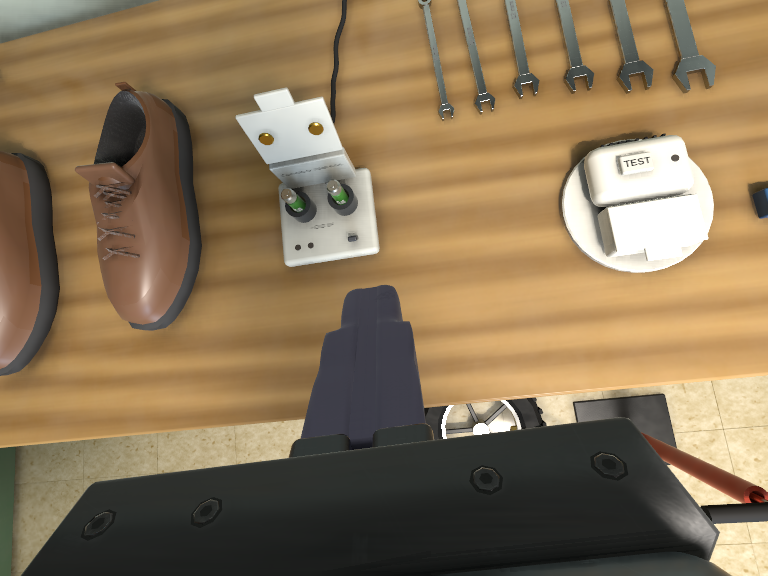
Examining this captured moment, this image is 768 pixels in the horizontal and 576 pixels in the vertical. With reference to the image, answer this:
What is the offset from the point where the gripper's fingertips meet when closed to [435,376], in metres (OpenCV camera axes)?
(0.057, 0.081, 0.244)

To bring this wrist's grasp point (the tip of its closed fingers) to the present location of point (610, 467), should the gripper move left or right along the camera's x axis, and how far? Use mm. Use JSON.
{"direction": "right", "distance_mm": 36}

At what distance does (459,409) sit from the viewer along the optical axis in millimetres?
1224

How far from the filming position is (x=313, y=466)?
63 mm

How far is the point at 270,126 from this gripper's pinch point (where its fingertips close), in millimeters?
262

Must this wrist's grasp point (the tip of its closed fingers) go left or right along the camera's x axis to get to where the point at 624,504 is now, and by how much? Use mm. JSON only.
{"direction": "right", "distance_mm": 35}

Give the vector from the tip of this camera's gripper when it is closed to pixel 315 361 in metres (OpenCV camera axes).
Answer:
(-0.073, 0.070, 0.267)

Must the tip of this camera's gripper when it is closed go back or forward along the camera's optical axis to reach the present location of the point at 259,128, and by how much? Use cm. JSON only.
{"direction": "forward", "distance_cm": 18.7}

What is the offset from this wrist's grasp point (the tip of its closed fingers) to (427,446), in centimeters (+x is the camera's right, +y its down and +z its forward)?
(1.0, 1.5, -9.0)

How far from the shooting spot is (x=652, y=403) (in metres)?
1.127

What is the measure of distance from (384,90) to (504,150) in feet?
0.526

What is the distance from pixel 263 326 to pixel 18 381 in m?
0.333

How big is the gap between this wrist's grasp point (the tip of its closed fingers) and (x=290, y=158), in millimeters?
279

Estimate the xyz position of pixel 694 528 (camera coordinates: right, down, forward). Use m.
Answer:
(0.038, 0.029, 0.046)

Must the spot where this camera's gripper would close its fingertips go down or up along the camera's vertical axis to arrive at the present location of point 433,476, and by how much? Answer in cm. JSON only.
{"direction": "down", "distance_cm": 1.7}

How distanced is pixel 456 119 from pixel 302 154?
7.25 inches

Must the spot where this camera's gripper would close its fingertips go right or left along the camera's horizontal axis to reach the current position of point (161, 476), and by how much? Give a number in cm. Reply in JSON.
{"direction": "left", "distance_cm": 3.6}

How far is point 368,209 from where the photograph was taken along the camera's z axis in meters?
0.418

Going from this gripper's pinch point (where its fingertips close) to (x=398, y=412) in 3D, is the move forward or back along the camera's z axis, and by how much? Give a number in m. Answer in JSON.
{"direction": "back", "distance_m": 0.069}

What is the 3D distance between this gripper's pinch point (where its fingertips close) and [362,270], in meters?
0.276
